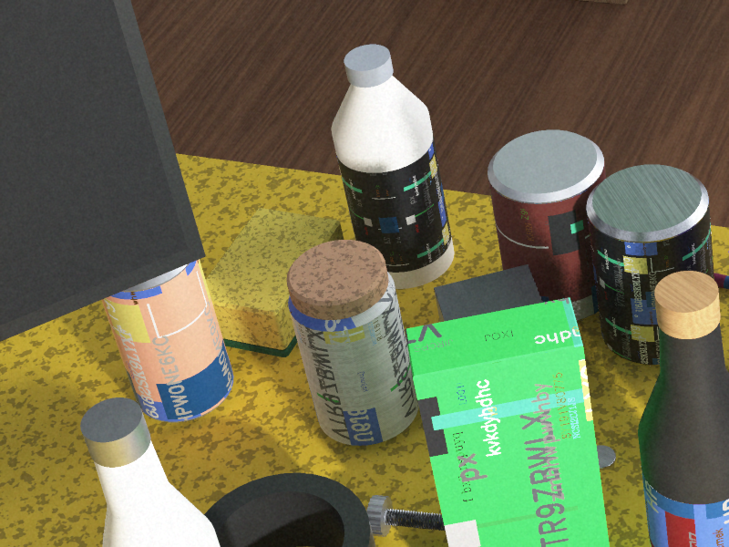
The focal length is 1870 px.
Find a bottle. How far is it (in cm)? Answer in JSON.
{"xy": [392, 170], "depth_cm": 121.9}
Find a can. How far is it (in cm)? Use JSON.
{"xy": [171, 345], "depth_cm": 117.2}
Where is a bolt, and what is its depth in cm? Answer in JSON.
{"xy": [393, 517], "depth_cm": 110.3}
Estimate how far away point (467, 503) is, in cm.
100.4
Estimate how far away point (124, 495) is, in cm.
89.9
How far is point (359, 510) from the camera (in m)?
1.07
